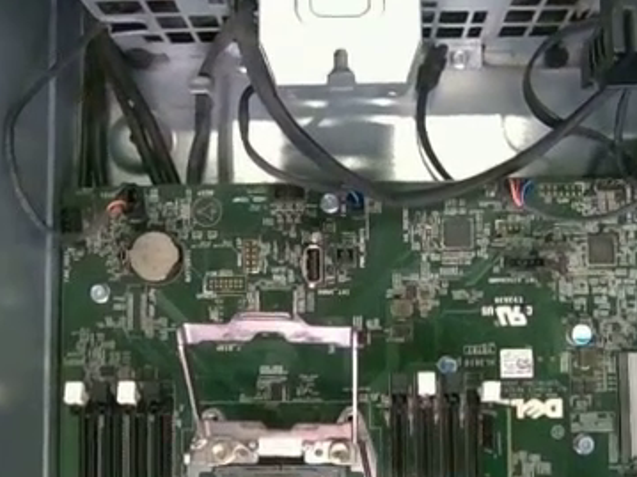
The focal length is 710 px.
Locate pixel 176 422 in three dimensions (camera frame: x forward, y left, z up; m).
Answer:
(0.281, 0.057, -0.074)

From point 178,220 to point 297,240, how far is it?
0.05m

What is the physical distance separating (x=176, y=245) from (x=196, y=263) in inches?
0.42

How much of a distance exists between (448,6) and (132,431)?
20.7 cm

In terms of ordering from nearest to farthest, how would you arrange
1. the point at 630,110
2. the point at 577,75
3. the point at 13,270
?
1. the point at 13,270
2. the point at 630,110
3. the point at 577,75

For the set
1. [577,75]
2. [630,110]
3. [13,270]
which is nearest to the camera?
[13,270]

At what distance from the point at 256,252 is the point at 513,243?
105mm

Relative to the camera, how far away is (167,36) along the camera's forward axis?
1.007ft

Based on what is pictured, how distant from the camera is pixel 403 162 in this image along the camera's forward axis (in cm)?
30.6

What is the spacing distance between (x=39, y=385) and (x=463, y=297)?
0.17m

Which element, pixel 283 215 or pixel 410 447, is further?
pixel 283 215

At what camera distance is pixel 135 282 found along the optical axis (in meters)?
0.29

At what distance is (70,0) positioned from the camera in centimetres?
31.2

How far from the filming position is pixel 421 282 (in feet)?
0.93

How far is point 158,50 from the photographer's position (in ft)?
1.04

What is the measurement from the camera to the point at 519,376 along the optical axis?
27.4 centimetres

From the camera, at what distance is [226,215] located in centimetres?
29.4

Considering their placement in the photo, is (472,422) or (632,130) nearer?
(472,422)

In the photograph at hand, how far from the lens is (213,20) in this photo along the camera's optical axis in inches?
11.51

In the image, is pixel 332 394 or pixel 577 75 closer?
pixel 332 394

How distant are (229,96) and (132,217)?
0.07 metres

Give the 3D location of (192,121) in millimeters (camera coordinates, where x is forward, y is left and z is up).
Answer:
(319, 55, 51)

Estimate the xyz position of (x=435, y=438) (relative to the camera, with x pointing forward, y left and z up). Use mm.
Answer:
(268, -46, -79)
